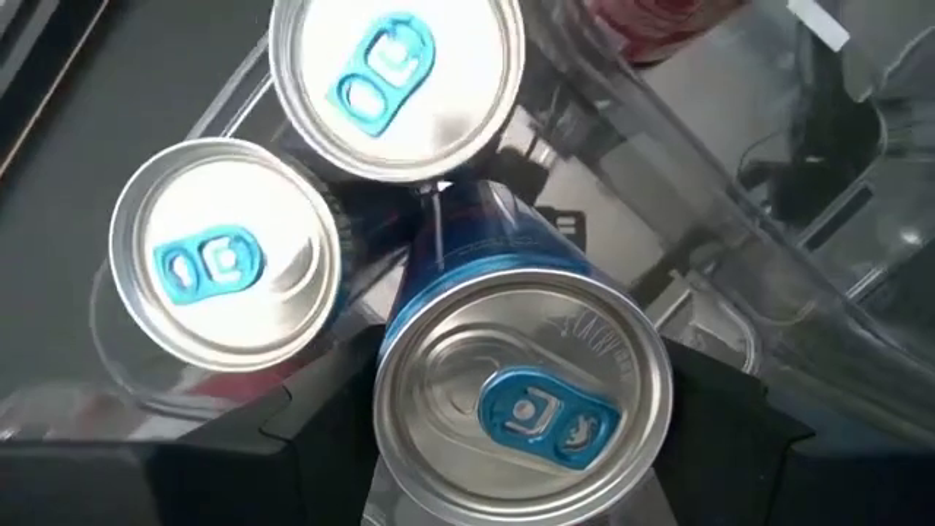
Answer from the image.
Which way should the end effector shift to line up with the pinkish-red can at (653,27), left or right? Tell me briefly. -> For the pinkish-red can at (653,27), it's right.
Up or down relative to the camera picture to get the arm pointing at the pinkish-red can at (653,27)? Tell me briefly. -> I'd say up.
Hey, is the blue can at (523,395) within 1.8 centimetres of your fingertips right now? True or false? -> False.
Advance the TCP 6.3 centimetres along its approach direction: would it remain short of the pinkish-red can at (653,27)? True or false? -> True.
